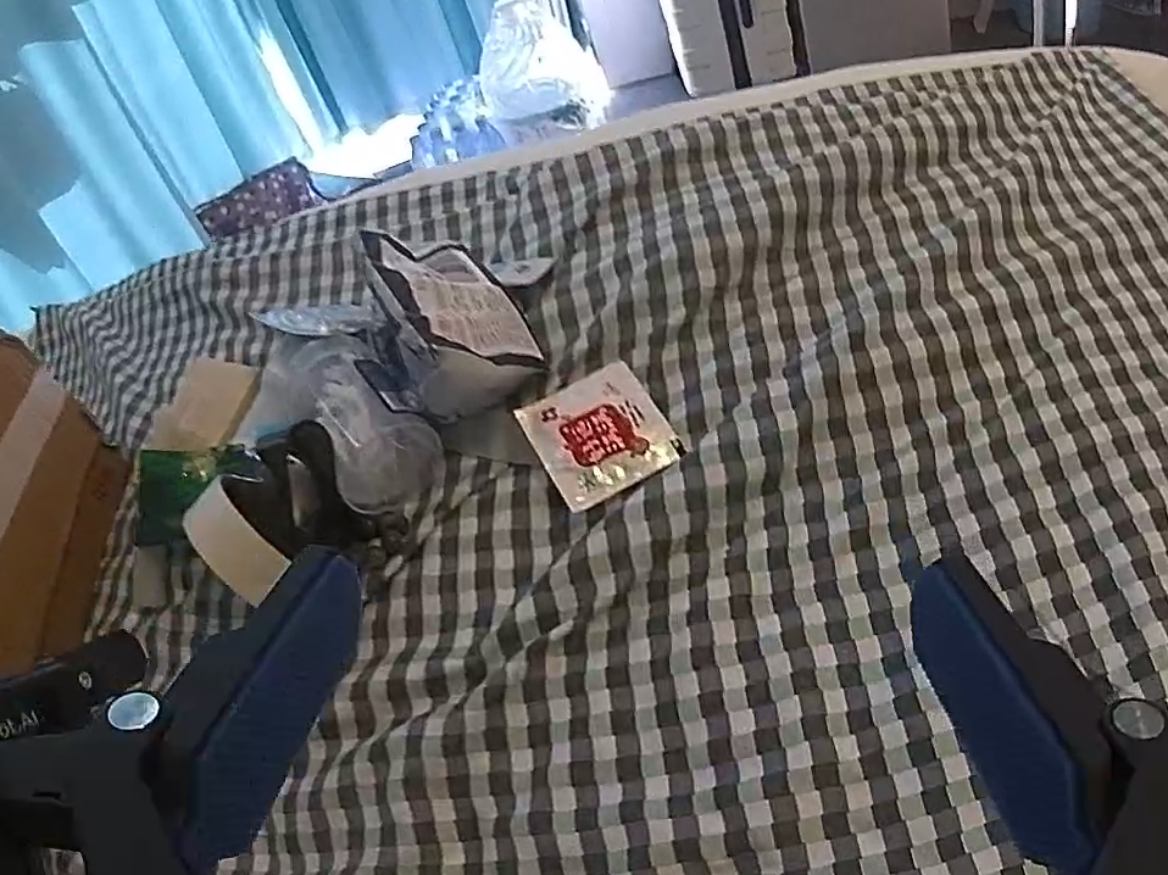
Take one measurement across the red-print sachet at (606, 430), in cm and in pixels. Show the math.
Real size ≈ 6.4 cm
Edge pixels: (541, 466), (654, 404)
Size in pixels = √((654 − 541)² + (466 − 404)²) = 129 px
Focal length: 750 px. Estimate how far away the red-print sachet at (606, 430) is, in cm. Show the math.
Depth = focal length × real size / size in pixels = 750 × 6.4 / 129 = 37.2 cm
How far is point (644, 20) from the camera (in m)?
1.985
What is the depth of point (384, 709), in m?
0.296
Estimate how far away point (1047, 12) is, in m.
1.549
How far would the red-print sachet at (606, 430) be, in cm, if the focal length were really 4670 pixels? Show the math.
Depth = focal length × real size / size in pixels = 4670 × 6.4 / 129 = 231.7 cm
